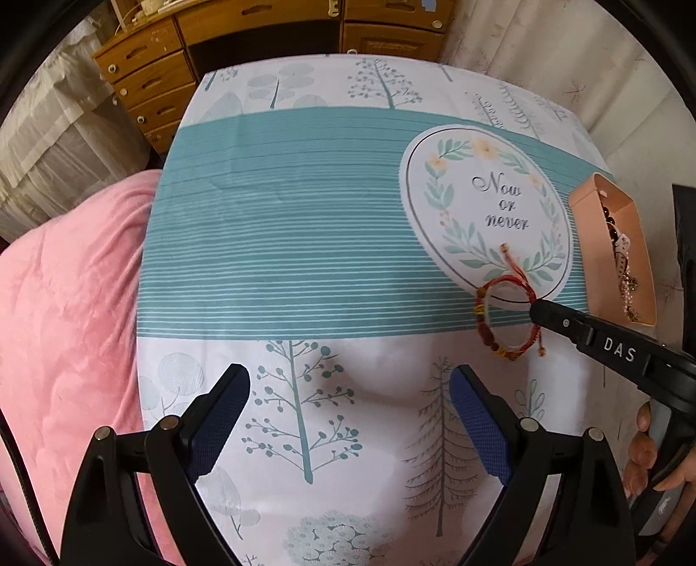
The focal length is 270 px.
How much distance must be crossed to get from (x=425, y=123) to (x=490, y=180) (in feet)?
0.29

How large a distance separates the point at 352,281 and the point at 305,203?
7.3 cm

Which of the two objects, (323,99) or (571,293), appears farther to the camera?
(323,99)

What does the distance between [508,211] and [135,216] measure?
1.734 feet

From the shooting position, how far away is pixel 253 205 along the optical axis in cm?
20.1

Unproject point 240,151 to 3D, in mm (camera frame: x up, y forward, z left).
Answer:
(136, 213, 100)

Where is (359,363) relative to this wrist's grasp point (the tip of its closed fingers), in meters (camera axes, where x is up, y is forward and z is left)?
(-0.011, 0.049, -0.009)

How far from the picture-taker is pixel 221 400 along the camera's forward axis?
8.5 centimetres

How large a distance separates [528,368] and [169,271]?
1.018 feet

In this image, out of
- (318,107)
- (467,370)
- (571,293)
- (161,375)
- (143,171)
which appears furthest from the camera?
(143,171)

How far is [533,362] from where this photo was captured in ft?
0.60

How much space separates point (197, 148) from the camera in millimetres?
213

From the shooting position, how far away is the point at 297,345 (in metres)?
0.18

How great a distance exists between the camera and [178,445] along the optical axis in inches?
2.43

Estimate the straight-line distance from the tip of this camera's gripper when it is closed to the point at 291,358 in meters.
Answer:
0.06

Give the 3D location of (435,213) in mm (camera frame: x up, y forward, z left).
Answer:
(67, 206, -73)

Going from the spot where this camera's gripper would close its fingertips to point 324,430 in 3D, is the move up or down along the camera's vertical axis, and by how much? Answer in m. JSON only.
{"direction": "down", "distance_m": 0.058}

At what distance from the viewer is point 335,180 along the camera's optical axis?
8.21 inches

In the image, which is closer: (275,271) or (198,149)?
(275,271)

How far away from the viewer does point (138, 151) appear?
78.4cm

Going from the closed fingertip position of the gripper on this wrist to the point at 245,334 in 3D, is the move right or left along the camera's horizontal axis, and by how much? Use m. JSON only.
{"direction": "left", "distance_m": 0.072}

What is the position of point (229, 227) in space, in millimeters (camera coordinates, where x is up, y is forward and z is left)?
(55, 196, 94)

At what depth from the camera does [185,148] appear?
213 millimetres

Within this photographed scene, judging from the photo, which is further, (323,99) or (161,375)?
(323,99)

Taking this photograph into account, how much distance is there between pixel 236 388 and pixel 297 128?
0.23 metres

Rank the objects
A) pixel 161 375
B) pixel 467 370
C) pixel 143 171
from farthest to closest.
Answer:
1. pixel 143 171
2. pixel 161 375
3. pixel 467 370

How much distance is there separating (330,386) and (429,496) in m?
0.12
